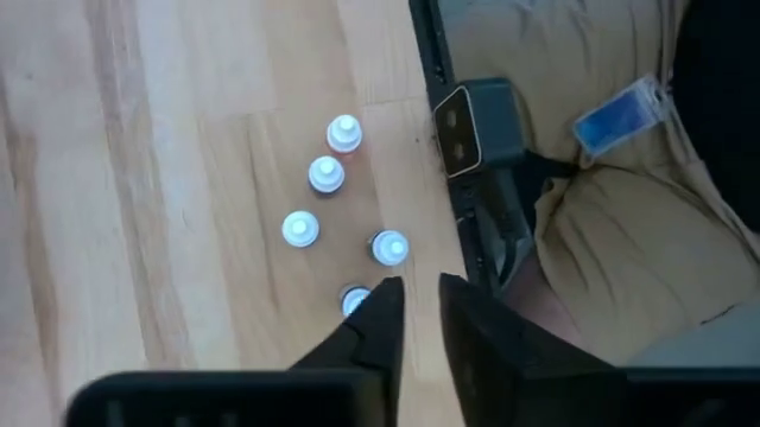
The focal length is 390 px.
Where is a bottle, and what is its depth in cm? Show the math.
Position in the image: (299, 224)
Edges: (282, 229), (318, 229)
Apparent size = 318 - 282 = 36 px
True size ≈ 1.7 cm
Distance from the camera = focal length * true size / apparent size = 390 * 1.7 / 36 = 18.4 cm
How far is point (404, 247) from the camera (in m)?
0.185
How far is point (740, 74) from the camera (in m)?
0.323
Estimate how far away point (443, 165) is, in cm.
23.8
